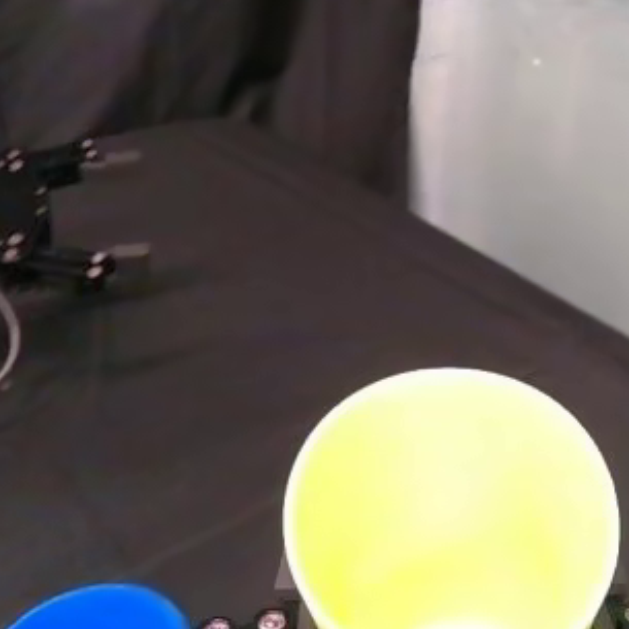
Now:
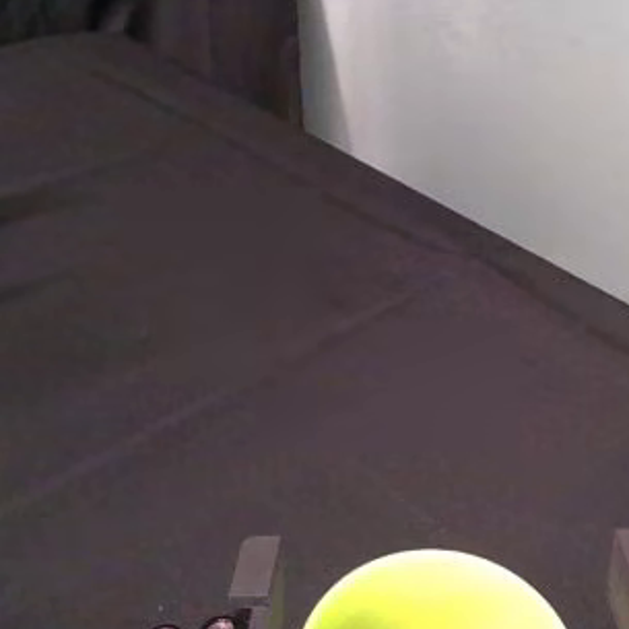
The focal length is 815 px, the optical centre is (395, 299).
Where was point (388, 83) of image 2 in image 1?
[484, 171]
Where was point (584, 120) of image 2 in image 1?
out of view
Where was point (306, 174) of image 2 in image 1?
[428, 259]
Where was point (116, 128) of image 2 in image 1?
[255, 209]
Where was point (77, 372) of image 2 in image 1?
[247, 425]
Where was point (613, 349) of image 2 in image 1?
out of view
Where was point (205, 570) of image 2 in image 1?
hidden
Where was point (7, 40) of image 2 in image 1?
[151, 123]
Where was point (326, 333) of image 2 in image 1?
hidden
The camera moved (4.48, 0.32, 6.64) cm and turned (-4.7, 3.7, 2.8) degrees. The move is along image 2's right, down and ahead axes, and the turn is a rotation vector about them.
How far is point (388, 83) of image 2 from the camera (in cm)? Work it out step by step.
Same point in image 1: (484, 171)
Lens distortion: small
Corrected for the turn = (484, 171) rotated by (4.7, -3.7, -2.8) degrees = (424, 99)
Shift in x = 424 − 388 = 36 px
Pixels from centre = 424 − 395 = 29 px
Depth = (focal length × move right − pixels from centre × move ahead) ÷ shift = (815 × 4.48 − 29 × 6.64) ÷ 36 = (3651.2 − 192.56) ÷ 36 = 3458.64 ÷ 36 = 96.1 cm
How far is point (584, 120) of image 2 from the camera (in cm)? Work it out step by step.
Same point in image 1: out of view, so can't triangulate
Estimated depth ≈ 76.1 cm
